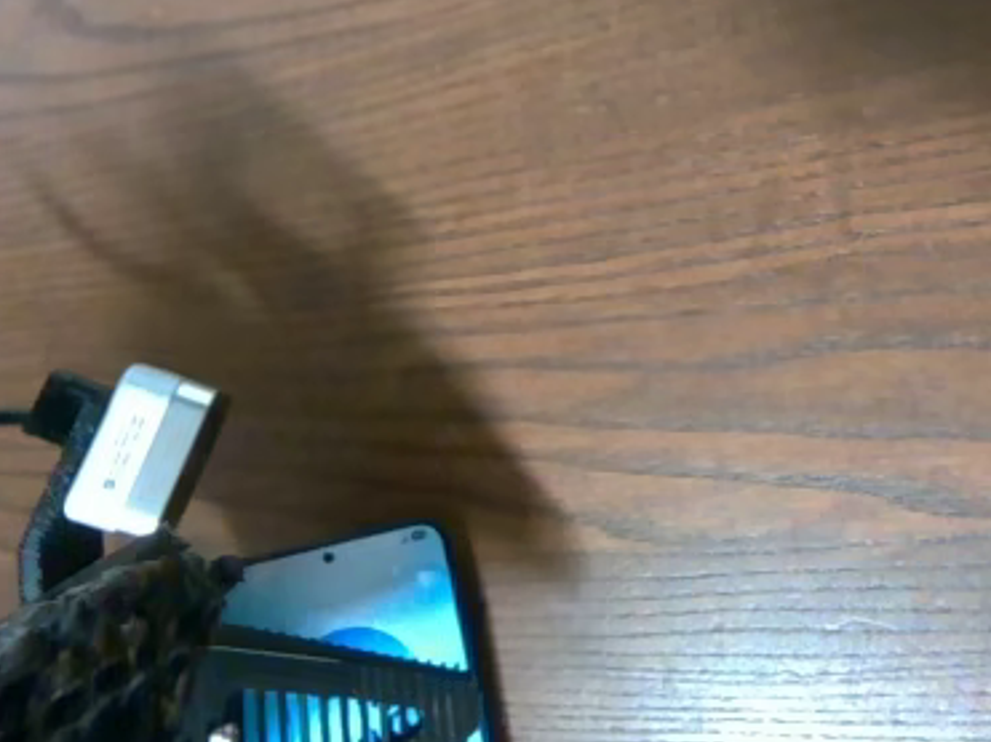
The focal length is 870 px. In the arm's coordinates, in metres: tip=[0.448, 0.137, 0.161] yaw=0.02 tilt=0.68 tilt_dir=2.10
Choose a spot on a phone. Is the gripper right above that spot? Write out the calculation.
Phone: pixel (367, 593)
Spot straight below the gripper: (817, 476)
Offset right in the picture ≈ -0.145 m
Offset up in the picture ≈ -0.043 m
Picture right, in the arm's axes = (cos(yaw), sin(yaw)) = (cos(0.02), sin(0.02)) = (1.000, 0.020)
Picture up, in the arm's axes = (-sin(yaw), cos(yaw)) = (-0.020, 1.000)
Move = offset right × picture right + offset up × picture up = -0.145 × (1.000, 0.020) + (-0.043) × (-0.020, 1.000) = (-0.144, -0.046) m
Target = tip + move = (0.448, 0.137) + (-0.144, -0.046) = (0.304, 0.091) m
Length of the move = √((-0.144)² + (-0.046)²) = 0.151 m
Lined up (within 0.02 m)? 0.151 ≥ 0.02, so no
